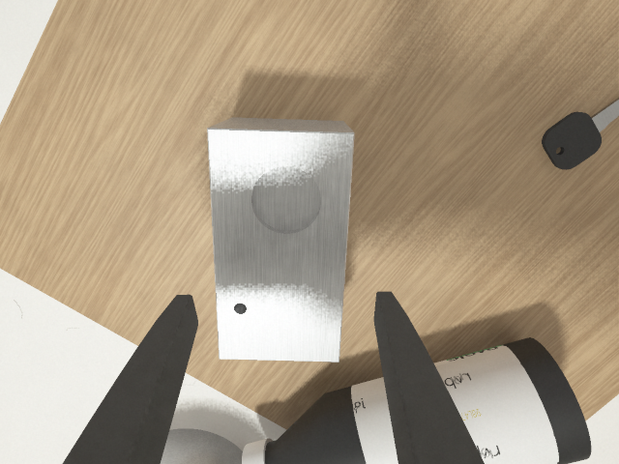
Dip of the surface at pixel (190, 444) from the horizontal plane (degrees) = 90
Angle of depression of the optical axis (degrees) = 70
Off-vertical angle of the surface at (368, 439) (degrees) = 41
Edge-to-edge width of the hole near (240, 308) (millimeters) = 5
